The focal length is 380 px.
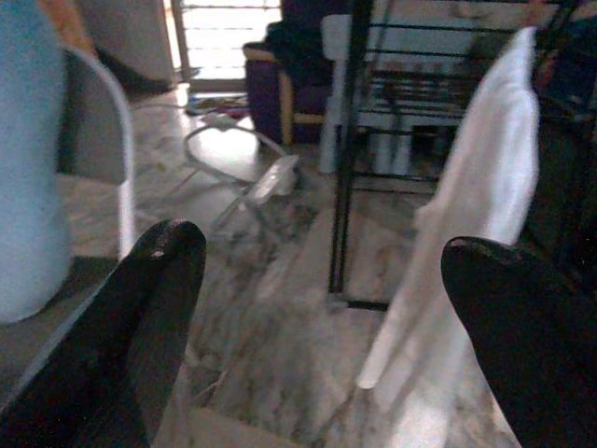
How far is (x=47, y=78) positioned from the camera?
1.407 ft

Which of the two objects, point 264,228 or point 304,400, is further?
point 264,228

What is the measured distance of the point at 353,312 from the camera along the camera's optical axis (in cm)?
103.6

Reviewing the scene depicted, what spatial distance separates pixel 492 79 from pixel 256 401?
0.756m

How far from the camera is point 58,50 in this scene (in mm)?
444

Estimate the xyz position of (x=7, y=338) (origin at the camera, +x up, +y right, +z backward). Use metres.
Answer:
(-0.144, -0.371, -0.473)

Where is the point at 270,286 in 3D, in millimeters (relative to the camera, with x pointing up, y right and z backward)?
(-180, -91, -1104)

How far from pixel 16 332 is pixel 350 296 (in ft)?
2.531

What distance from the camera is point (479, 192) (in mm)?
368

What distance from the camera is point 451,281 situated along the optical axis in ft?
0.326

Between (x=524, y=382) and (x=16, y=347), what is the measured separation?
56.8cm

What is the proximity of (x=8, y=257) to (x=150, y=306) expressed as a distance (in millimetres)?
502

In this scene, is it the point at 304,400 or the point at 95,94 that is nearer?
the point at 95,94

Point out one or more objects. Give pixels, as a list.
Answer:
- white garment (476, 214)

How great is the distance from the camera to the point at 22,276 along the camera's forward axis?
0.464 m

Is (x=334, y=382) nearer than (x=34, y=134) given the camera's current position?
No

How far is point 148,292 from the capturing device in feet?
0.215

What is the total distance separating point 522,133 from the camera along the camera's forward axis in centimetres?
33.7
